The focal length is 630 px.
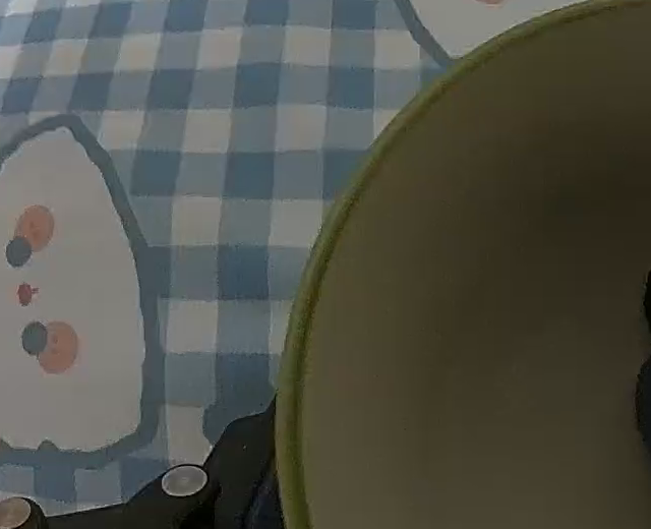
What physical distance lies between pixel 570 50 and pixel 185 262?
121 mm

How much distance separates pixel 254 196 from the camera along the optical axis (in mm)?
177

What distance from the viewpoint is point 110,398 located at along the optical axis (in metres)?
0.165

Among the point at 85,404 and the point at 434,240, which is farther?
the point at 85,404

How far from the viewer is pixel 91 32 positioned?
0.198 metres

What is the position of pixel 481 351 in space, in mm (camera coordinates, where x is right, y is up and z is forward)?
(27, -16, 108)

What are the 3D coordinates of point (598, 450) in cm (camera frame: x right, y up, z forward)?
(5.1, -3.7, 10.9)

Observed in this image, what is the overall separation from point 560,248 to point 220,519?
0.075 m

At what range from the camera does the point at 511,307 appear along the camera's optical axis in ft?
0.357

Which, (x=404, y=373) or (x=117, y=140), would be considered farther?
(x=117, y=140)

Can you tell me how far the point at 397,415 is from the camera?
9.4cm

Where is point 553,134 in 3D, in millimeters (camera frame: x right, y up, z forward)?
(37, 21, 95)

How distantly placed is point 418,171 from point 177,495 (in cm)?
5.7

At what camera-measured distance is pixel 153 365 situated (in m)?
0.167

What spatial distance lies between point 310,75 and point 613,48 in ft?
0.377

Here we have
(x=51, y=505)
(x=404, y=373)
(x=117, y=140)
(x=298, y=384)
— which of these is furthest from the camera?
(x=117, y=140)

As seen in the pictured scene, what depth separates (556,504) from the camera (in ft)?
0.347

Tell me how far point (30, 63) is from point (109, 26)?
3.2cm

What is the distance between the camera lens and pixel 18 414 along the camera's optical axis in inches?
6.53

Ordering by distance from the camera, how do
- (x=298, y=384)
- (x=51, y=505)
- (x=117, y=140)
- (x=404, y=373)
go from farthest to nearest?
(x=117, y=140) → (x=51, y=505) → (x=404, y=373) → (x=298, y=384)

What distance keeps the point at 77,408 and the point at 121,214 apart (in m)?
0.057

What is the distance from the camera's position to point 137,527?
78 mm

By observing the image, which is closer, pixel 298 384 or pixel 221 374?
pixel 298 384
